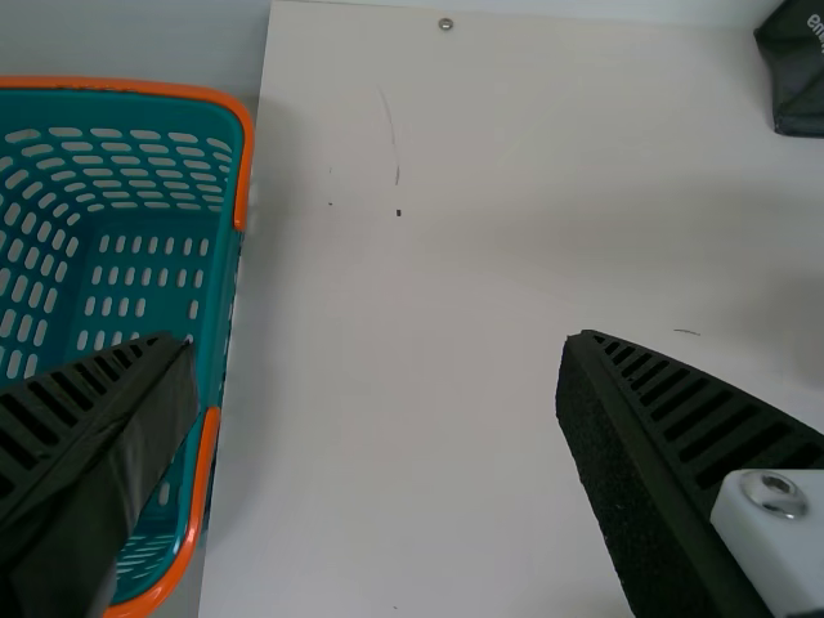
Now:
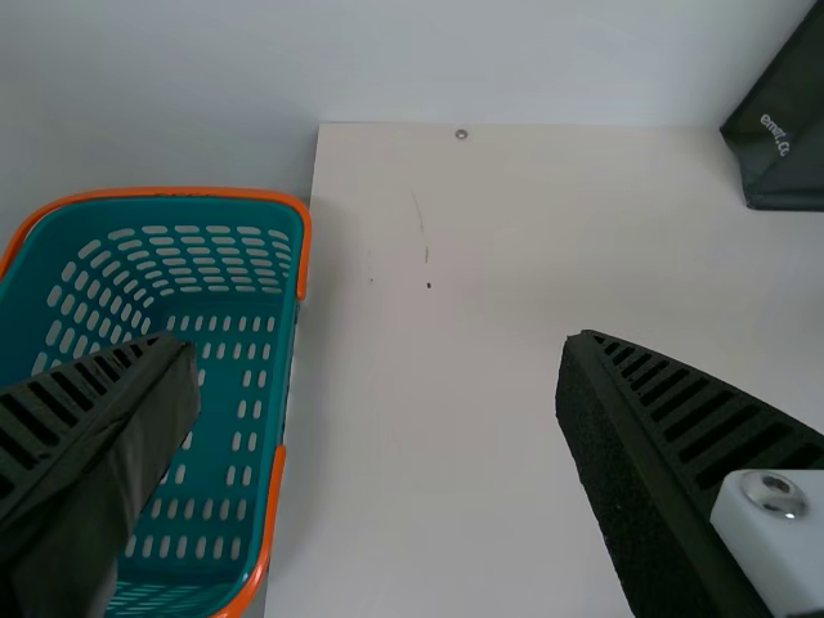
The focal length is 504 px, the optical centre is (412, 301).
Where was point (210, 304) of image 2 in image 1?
[148, 223]
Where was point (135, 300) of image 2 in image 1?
[56, 217]
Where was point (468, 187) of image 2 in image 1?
[450, 92]
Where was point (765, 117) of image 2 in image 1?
[814, 18]
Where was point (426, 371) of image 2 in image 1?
[391, 315]
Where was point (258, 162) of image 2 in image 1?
[199, 51]
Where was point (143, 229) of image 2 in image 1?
[51, 131]
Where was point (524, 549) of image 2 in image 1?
[492, 516]
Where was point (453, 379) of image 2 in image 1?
[422, 324]
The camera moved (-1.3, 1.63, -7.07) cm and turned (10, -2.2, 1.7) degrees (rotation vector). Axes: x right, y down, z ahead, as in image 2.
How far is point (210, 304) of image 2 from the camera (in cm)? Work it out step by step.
Same point in image 1: (148, 223)
Lens distortion: small
Corrected for the turn = (148, 223) rotated by (-10, 2.2, -1.7) degrees = (174, 320)
Parallax in x = 174 − 210 = -36 px
Pixels from centre = 174 − 412 = -238 px
Depth = (focal length × move right − pixels from centre × move ahead) / parallax = (504 × (-1.3) − (-238) × (-7.07)) / (-36) = (-655.2 − 1682.66) / (-36) = -2337.86 / (-36) = 64.9 cm
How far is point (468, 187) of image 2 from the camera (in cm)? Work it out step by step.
Same point in image 1: (450, 92)
Lens distortion: small
Corrected for the turn = (450, 92) rotated by (-10, 2.2, -1.7) degrees = (462, 187)
Parallax in x = 462 − 468 = -6 px, too small to triangulate
Depth ≈ 56.2 cm
